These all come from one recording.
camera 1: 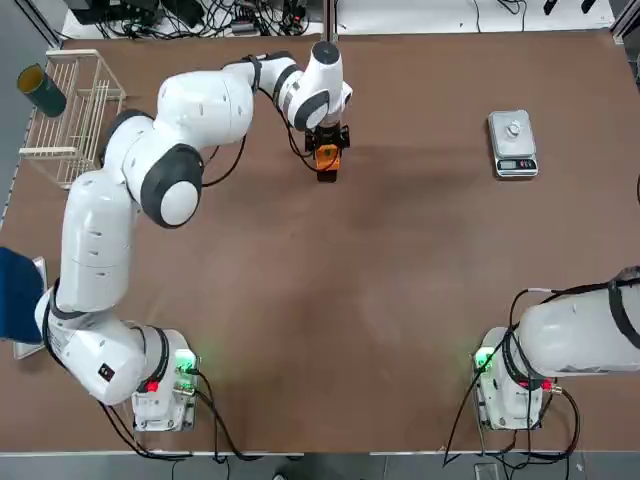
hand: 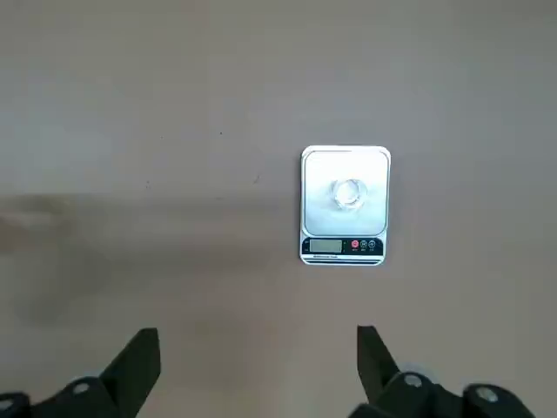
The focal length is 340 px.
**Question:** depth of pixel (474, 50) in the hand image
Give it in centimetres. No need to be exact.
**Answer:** About 54 cm

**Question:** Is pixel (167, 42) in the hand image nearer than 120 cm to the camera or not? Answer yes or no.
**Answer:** Yes

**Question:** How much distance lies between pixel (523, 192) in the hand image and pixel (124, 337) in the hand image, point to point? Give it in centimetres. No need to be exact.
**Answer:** About 76 cm

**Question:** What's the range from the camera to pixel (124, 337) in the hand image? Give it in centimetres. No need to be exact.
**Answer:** About 63 cm

